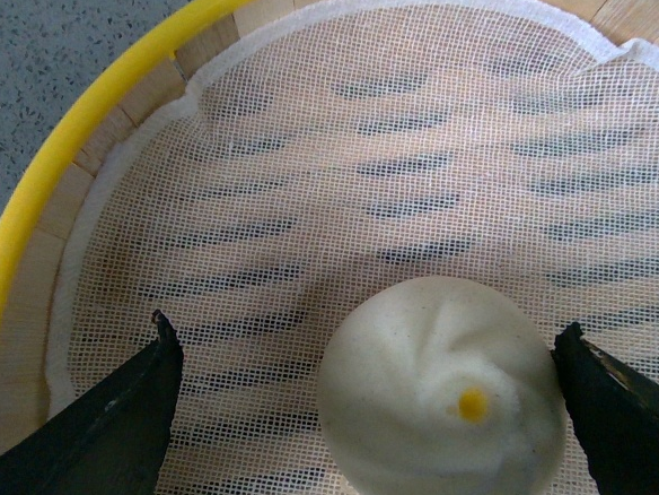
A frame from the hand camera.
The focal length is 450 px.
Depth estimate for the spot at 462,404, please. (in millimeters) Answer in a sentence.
The distance from the camera to the spot at 462,404 is 84 millimeters.
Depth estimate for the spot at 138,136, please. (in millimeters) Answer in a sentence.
The distance from the camera to the spot at 138,136 is 114 millimeters.
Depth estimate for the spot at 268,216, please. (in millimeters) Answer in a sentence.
The distance from the camera to the spot at 268,216 is 130 millimeters.
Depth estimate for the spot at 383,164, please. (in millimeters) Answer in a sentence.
The distance from the camera to the spot at 383,164 is 134 millimeters.
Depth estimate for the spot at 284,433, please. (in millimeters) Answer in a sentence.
The distance from the camera to the spot at 284,433 is 116 millimeters.
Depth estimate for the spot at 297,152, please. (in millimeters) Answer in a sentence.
The distance from the camera to the spot at 297,152 is 134 millimeters.
